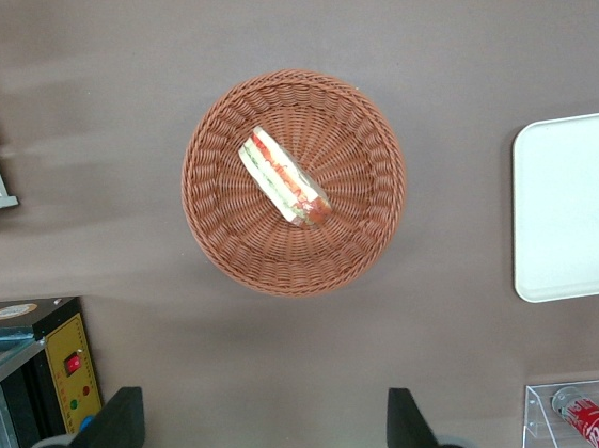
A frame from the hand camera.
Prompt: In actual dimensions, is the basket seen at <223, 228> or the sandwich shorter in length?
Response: the sandwich

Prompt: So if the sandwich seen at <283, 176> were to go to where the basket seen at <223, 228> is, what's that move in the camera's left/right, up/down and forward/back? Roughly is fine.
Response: left by 9 centimeters, down by 5 centimeters and forward by 10 centimeters

